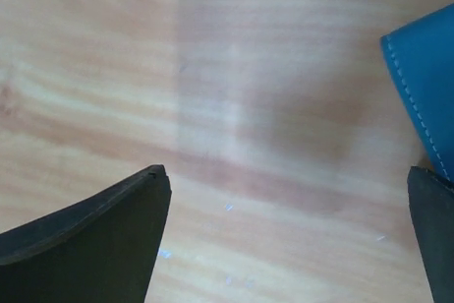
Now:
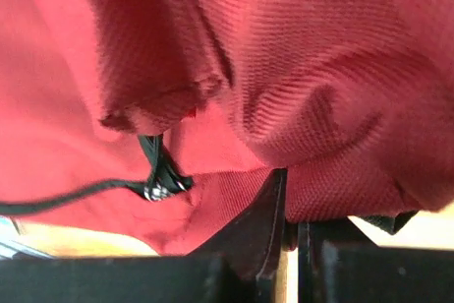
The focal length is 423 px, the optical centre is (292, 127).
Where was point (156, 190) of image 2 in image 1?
out of view
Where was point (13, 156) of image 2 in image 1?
out of view
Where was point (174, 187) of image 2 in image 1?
out of view
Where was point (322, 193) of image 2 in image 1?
moved
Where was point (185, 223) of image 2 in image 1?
out of view
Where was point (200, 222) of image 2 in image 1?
out of view
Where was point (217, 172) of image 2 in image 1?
out of view
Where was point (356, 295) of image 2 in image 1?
on the gripper
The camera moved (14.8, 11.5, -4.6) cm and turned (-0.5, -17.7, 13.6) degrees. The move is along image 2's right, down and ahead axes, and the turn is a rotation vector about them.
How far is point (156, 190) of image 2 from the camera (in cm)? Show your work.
In image 1: out of view, so can't triangulate
Depth by eye ≈ 22.1 cm
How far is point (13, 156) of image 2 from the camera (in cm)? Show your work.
In image 1: out of view, so can't triangulate
Depth by eye ≈ 26.3 cm
